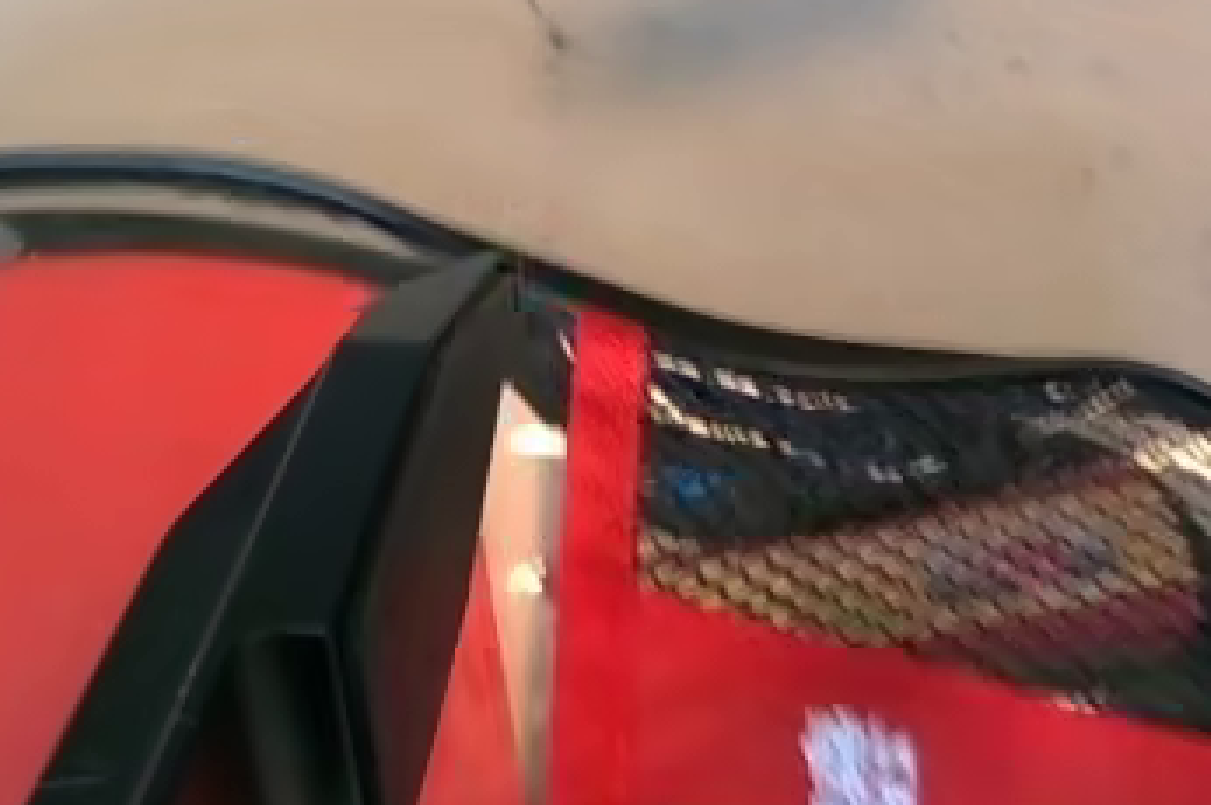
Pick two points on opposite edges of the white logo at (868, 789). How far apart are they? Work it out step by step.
Actual size ≈ 1.5 cm
Endpoints: (810, 789), (918, 789)
Apparent size = 918 − 810 = 108 px
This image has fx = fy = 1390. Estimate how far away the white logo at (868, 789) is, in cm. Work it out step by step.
Depth = focal length × actual size / apparent size = 1390 × 1.5 / 108 = 19.3 cm
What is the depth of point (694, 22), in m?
0.312
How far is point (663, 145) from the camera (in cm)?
28.7
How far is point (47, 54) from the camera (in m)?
0.260
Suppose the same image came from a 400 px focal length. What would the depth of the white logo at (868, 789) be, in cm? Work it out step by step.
Depth = focal length × actual size / apparent size = 400 × 1.5 / 108 = 5.6 cm
